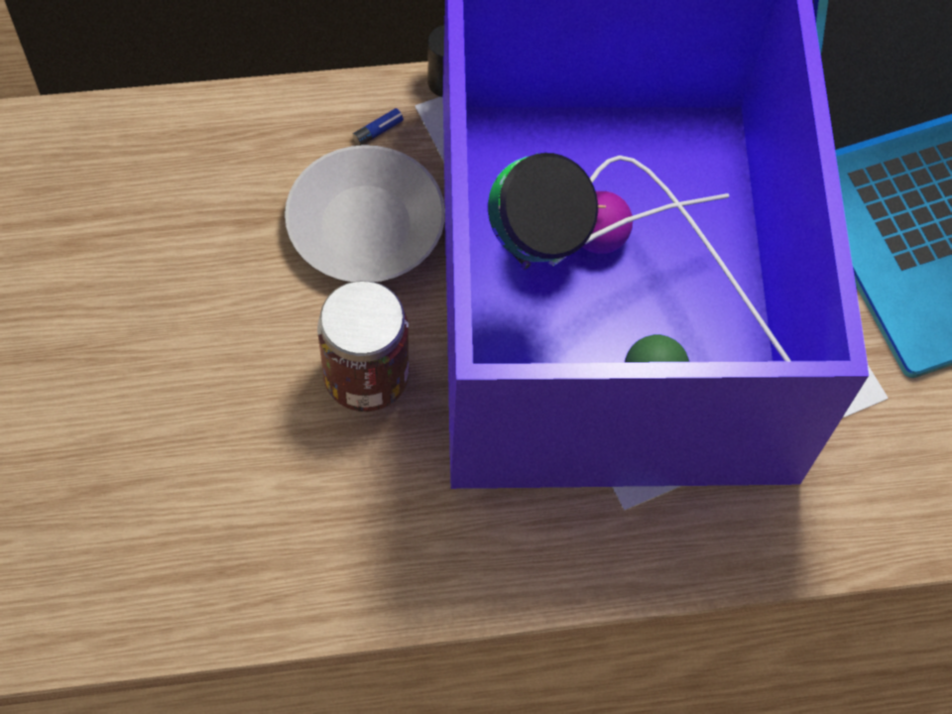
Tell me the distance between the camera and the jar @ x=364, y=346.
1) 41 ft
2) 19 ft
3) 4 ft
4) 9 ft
3
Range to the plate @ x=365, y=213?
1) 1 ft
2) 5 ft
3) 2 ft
2
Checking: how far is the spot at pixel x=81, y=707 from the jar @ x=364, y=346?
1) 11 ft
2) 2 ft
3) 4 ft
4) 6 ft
3
